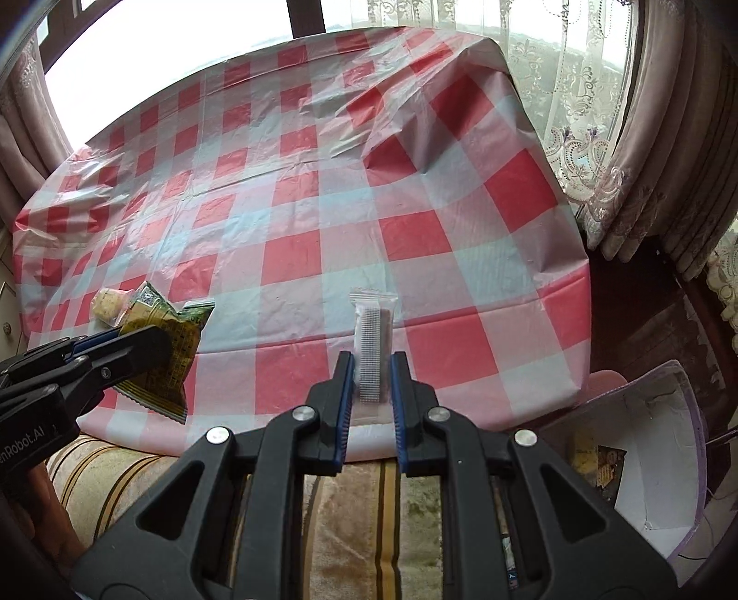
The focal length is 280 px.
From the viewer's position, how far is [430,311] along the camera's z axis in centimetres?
20.5

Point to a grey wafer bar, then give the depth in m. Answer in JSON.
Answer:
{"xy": [371, 351], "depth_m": 0.127}

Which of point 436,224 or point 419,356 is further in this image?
point 436,224

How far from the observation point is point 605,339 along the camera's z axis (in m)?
0.785

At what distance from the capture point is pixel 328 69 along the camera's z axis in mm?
381

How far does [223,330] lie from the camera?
0.210 m

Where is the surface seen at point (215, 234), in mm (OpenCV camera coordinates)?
(-178, -59, 281)

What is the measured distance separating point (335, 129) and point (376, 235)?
0.207 metres

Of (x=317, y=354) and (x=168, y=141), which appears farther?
(x=168, y=141)

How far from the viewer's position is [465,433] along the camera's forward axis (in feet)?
0.228

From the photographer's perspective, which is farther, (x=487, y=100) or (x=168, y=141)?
(x=168, y=141)

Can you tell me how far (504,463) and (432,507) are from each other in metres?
0.106

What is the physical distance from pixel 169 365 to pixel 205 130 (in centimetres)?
47.0

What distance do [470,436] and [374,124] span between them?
350 millimetres

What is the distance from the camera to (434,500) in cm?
13.4

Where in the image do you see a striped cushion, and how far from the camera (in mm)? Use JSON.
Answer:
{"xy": [406, 517], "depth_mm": 115}

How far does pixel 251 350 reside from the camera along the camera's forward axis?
0.650 feet

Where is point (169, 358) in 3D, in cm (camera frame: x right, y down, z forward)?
(-9.9, 3.5, 10.9)

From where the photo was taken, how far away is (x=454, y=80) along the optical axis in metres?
0.222
